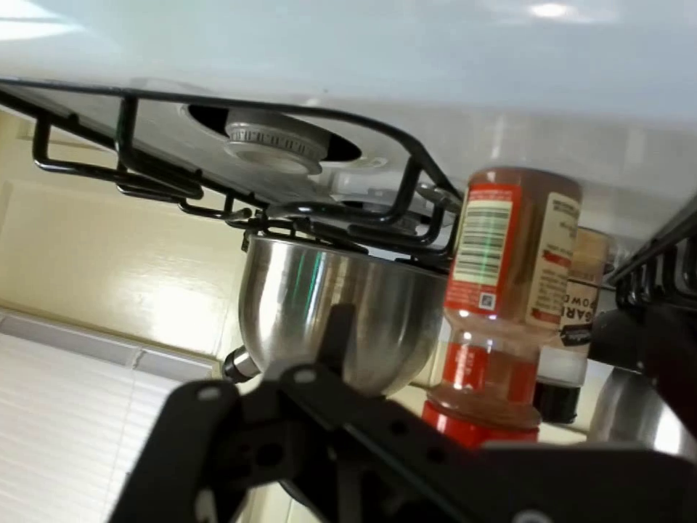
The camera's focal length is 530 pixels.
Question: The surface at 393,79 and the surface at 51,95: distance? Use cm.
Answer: roughly 21.6 cm

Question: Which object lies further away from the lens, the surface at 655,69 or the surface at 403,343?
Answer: the surface at 403,343

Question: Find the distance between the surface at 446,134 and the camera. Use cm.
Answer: roughly 17.5 cm

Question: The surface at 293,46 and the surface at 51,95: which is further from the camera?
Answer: the surface at 51,95

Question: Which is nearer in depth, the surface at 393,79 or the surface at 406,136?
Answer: the surface at 393,79

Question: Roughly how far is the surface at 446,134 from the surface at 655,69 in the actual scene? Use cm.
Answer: roughly 7.1 cm

